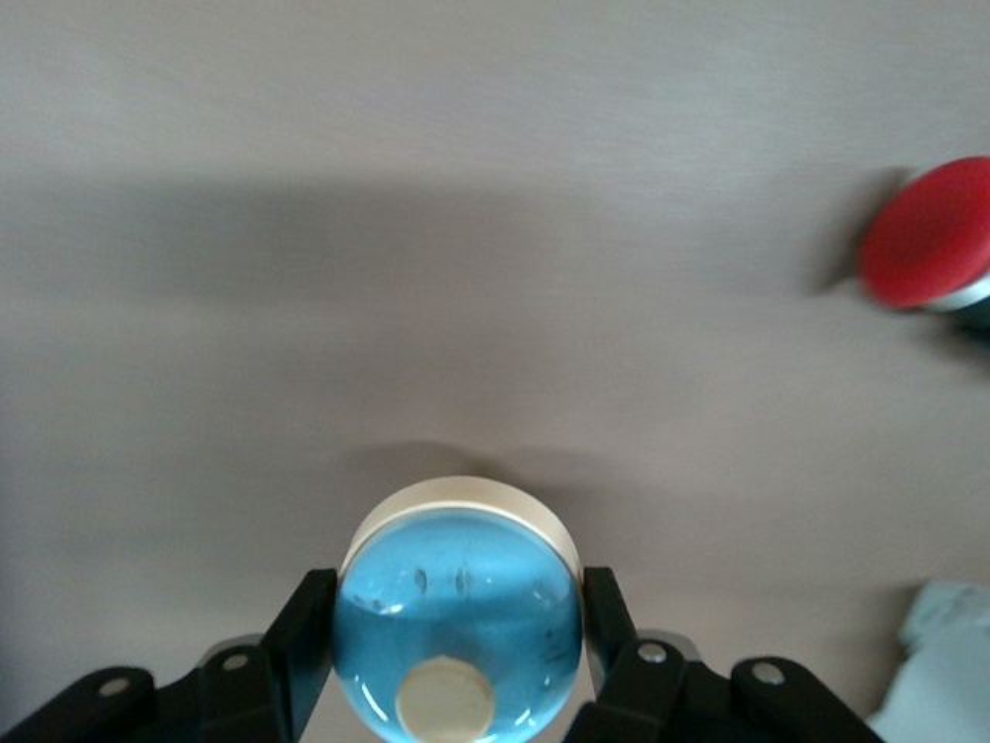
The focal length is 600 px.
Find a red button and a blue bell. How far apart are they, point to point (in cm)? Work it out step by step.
Red button: at (930, 232), depth ≈ 14.3 cm
Blue bell: at (458, 596), depth ≈ 12.4 cm
Difference in the image plane ≈ 13.8 cm
Depth difference = 14.3 − 12.4 = 1.9 cm
Distance = √(difference in the image plane² + depth difference²) = √(13.8² + 1.9²) = 13.9 cm
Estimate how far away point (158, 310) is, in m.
0.169
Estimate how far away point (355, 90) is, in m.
0.153
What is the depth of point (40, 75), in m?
0.152
